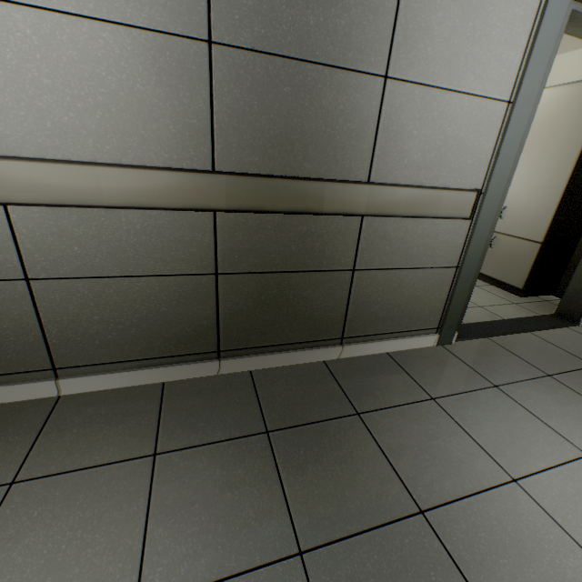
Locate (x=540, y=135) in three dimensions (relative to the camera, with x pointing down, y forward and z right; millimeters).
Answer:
(-1631, 3043, 2610)

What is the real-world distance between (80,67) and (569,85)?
4.02 m

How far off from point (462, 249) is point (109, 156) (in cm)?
209

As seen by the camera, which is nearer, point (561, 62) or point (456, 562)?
point (456, 562)

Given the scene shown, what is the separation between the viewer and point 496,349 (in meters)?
2.28

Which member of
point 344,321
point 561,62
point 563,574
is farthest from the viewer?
point 561,62

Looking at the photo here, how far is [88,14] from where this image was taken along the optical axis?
1.02 meters

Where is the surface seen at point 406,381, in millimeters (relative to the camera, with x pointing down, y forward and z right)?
(574, 1846, 730)

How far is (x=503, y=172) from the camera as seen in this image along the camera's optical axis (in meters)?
1.79

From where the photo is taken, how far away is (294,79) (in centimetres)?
129

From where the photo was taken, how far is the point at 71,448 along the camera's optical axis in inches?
49.7

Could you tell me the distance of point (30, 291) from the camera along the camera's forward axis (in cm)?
131

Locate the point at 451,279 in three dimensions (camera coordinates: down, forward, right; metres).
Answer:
(-0.08, 2.06, 1.14)

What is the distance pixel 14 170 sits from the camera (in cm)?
110

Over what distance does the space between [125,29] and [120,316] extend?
1.19 m

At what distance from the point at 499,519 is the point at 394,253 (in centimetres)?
133

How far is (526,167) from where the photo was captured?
126 inches

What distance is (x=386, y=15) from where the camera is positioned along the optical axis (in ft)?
4.25

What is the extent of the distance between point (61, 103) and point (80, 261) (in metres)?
0.62

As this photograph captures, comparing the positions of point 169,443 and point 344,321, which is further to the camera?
point 344,321

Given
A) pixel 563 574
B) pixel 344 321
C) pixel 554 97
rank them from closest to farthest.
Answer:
pixel 563 574 → pixel 344 321 → pixel 554 97

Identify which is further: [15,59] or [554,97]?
[554,97]

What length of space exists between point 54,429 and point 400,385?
183 cm
